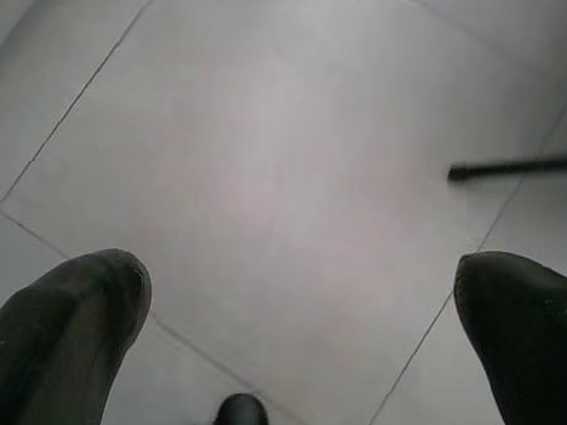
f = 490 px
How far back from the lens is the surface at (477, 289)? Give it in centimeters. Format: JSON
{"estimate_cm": 9.4}
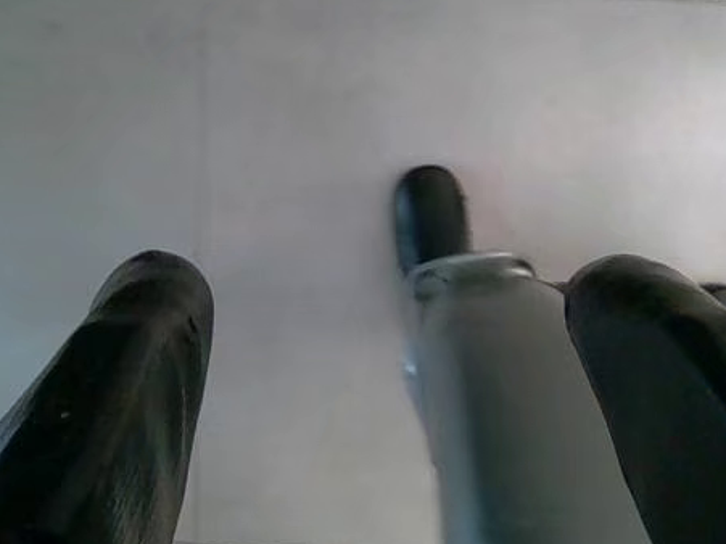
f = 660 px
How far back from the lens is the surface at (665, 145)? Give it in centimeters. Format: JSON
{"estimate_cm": 59.8}
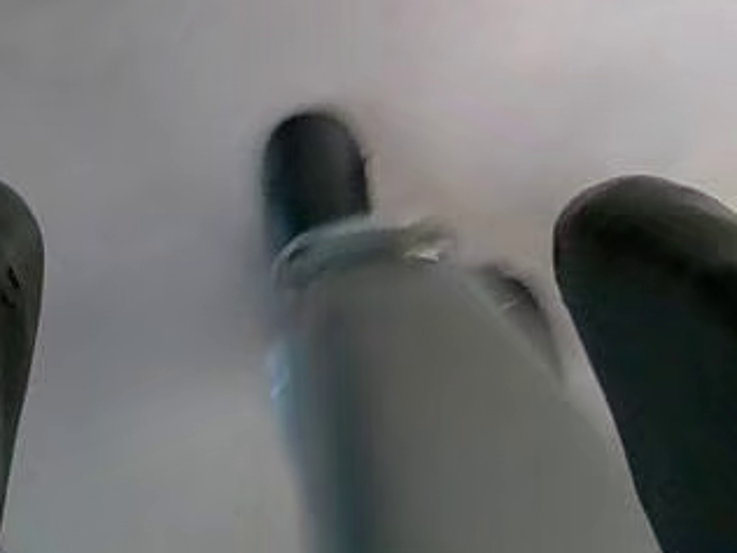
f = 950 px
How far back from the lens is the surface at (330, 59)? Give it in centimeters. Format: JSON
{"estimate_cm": 60.7}
